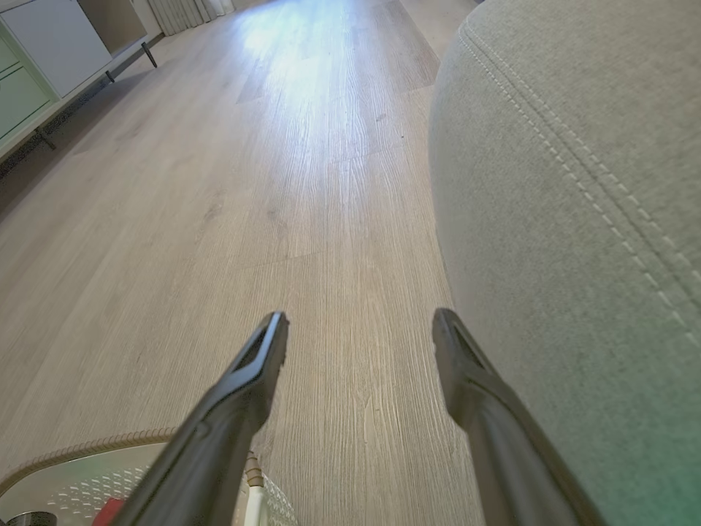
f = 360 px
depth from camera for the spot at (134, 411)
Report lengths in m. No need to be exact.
0.53
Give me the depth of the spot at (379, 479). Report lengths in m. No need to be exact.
0.38
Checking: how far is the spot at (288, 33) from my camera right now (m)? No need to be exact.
1.95
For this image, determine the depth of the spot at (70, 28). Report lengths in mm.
1528
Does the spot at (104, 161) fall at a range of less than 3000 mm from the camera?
yes
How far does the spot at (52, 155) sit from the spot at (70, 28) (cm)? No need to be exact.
55
